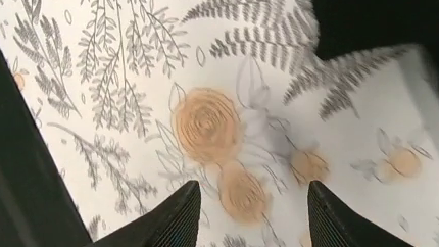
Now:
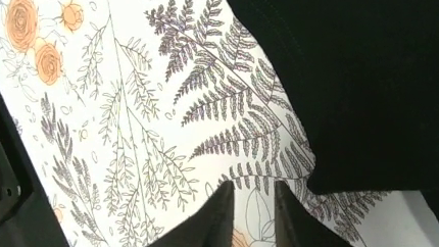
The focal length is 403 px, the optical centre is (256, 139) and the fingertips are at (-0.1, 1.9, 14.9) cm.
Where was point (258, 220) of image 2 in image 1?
[250, 87]
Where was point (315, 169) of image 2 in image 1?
[316, 37]
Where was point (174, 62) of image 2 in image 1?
out of view
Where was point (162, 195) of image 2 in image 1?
[147, 60]
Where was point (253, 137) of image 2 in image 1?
[255, 1]
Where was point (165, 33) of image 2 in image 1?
out of view
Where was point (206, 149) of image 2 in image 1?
[202, 12]
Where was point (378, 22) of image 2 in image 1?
out of view
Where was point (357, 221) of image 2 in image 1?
[351, 89]
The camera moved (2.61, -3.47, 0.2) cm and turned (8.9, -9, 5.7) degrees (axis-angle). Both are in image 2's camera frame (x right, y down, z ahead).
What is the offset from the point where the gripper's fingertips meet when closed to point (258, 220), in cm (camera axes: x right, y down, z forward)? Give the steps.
Match in image 1: (250, 87)
Lens distortion: small
Corrected for the turn = (250, 87) rotated by (-8.9, 9, -5.7) degrees = (311, 147)
Disparity in y = 147 - 220 = -73 px
Pixels from centre = 147 - 139 = 8 px
Depth = (focal length × move down - pixels from centre × move ahead) / disparity = (403 × (-3.47) - 8 × 0.2) / (-73) = (-1398.41 - 1.6) / (-73) = -1400.01 / (-73) = 19.2 cm
Right of the camera = (x - centre x) × depth / focal length = (258 - 256) × 19.2 / 403 = 0.1 cm
Down from the camera = (y - centre y) × depth / focal length = (220 - 139) × 19.2 / 403 = 3.9 cm
Offset = (right, down, depth) - fingertips = (0.1, 3.9, 19.2) - (-0.1, 1.9, 14.9) = (0.2, 2.0, 4.3) cm
If I closed now, would that point be between the fingertips? no
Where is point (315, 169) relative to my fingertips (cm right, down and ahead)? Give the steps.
Match in image 1: (316, 37)
Lens distortion: small
Corrected for the turn = (316, 37) rotated by (-8.9, 9, -5.7) degrees = (373, 91)
Disparity in y = 91 - 169 = -78 px
Pixels from centre = 91 - 139 = -48 px
Depth = (focal length × move down - pixels from centre × move ahead) / disparity = (403 × (-3.47) - (-48) × 0.2) / (-78) = (-1398.41 - (-9.6)) / (-78) = -1388.81 / (-78) = 17.8 cm
Right of the camera = (x - centre x) × depth / focal length = (315 - 256) × 17.8 / 403 = 2.6 cm
Down from the camera = (y - centre y) × depth / focal length = (169 - 139) × 17.8 / 403 = 1.3 cm
Offset = (right, down, depth) - fingertips = (2.6, 1.3, 17.8) - (-0.1, 1.9, 14.9) = (2.7, -0.6, 2.9) cm
If I closed now, would that point be between the fingertips? no
